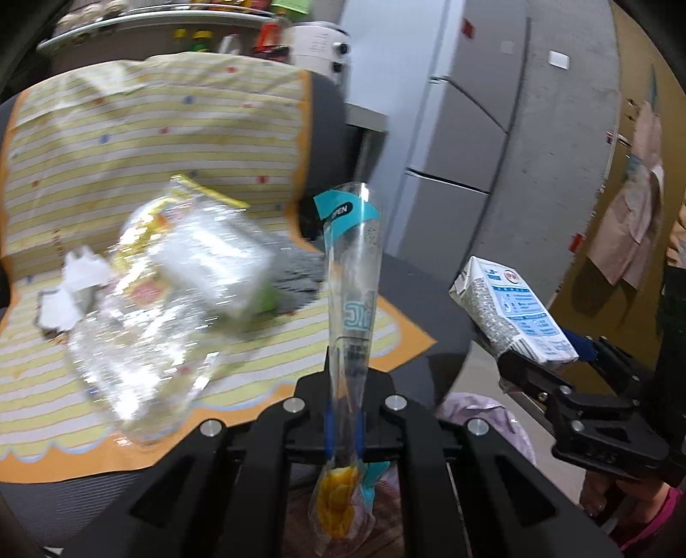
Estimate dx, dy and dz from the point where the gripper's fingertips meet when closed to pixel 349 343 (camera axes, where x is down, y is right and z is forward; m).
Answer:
(-0.018, 0.002, -0.051)

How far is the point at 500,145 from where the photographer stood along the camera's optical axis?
749 mm

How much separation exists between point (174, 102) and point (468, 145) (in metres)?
0.738

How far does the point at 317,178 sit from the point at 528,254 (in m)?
0.906

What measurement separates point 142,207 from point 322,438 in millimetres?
317

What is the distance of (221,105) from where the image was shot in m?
0.303

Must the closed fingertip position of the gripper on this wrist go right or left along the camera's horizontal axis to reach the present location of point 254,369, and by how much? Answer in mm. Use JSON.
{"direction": "left", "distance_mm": 76}

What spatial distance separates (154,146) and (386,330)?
40.2 cm

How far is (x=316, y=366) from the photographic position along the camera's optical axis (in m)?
0.238

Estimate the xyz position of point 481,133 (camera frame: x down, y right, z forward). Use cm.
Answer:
(-48.5, 43.4, 63.9)

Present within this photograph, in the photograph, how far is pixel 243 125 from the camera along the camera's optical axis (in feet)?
1.118

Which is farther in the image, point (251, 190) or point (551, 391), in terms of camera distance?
point (251, 190)

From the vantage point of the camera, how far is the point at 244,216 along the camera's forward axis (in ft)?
0.829

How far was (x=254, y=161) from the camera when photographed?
1.243ft

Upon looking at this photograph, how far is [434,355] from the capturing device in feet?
0.927

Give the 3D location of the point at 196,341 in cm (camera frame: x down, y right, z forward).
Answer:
(4.7, -13.3, 21.2)

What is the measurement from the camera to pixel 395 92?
56.6cm

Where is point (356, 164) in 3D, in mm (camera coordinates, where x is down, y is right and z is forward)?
(-333, 36, 653)

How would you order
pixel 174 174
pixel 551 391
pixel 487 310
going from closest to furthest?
pixel 551 391 → pixel 487 310 → pixel 174 174

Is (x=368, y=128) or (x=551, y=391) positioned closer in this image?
(x=551, y=391)

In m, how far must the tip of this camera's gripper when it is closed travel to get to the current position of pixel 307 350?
0.131

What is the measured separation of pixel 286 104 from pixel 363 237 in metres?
0.437

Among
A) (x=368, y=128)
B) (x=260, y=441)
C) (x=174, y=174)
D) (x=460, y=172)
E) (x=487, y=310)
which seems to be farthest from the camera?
(x=460, y=172)

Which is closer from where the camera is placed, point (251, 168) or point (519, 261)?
point (251, 168)

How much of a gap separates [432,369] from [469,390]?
738 mm

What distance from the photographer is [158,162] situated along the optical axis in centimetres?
27.4

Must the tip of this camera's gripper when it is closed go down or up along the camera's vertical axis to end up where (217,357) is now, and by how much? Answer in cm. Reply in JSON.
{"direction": "down", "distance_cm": 2.6}
